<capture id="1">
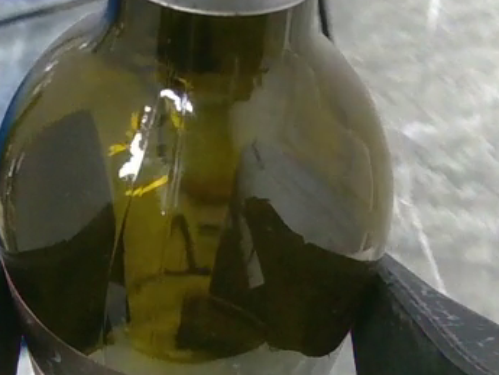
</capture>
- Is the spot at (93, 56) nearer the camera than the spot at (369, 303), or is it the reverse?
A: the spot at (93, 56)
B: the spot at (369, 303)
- A
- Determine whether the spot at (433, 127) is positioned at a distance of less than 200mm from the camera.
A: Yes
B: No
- B
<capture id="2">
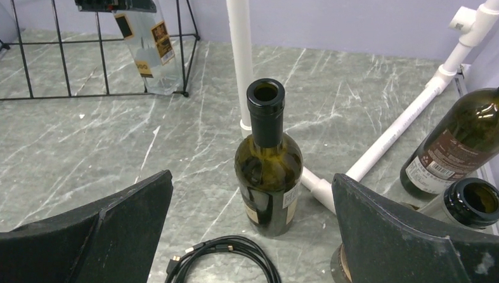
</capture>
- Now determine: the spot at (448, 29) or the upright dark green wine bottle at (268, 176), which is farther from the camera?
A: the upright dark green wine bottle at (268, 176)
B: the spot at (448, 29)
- B
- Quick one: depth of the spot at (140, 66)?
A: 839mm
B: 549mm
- B
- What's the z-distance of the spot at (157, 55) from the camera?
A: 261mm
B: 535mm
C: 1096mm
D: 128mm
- B
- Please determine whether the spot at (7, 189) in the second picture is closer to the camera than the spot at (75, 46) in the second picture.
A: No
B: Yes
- B
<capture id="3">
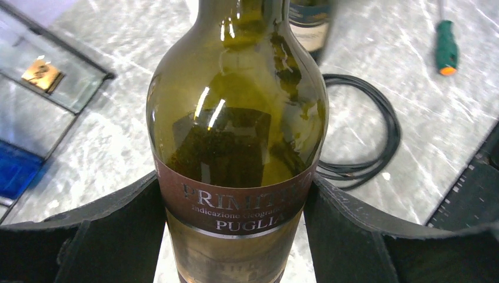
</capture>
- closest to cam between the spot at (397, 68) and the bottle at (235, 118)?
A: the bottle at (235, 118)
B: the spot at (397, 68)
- A
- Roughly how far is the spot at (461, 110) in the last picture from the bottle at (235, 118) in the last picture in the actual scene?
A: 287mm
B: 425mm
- B
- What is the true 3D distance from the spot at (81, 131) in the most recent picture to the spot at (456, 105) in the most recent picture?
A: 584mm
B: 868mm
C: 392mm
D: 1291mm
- A
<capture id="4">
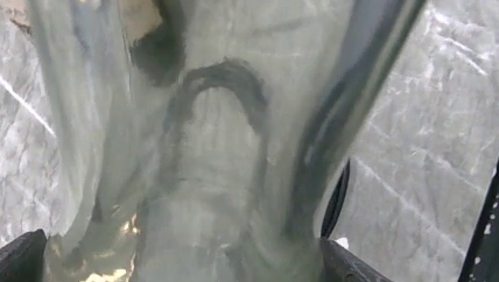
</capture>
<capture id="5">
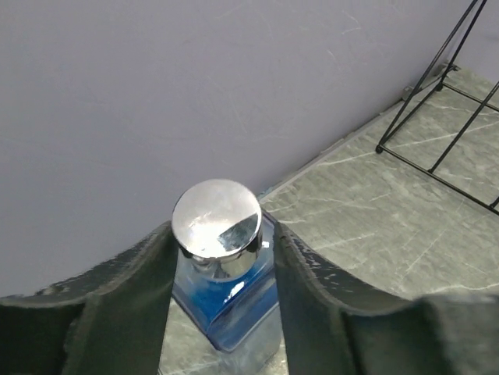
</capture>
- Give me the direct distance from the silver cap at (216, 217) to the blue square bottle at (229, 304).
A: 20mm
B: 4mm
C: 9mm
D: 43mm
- D
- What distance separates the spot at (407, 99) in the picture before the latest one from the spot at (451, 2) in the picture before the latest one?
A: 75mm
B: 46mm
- A
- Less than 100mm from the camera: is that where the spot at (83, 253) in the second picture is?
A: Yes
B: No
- A
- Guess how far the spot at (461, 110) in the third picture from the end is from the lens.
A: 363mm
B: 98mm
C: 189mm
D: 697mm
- A
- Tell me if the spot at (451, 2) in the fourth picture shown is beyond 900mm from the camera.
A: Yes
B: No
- B
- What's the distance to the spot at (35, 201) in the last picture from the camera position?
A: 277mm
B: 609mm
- A
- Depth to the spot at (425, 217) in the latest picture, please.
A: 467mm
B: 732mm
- A
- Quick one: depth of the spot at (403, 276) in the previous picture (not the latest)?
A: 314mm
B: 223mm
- A
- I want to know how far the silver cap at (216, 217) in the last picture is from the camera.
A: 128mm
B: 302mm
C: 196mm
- A
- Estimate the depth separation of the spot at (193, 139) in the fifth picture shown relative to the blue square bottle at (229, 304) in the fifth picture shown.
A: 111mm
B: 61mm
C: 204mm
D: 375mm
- C
